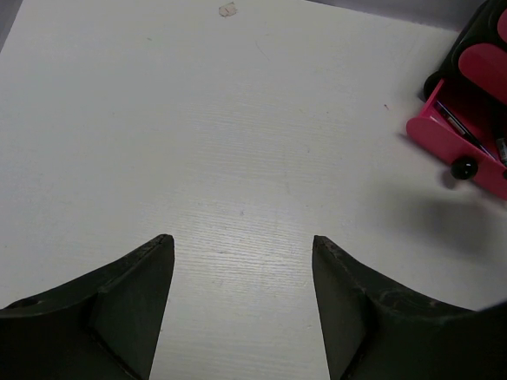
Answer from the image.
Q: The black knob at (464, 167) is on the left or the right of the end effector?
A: Right
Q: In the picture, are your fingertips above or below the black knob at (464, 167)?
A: Below
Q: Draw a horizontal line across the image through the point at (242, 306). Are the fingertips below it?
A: No
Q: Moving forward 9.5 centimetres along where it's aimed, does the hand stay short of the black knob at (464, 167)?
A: Yes
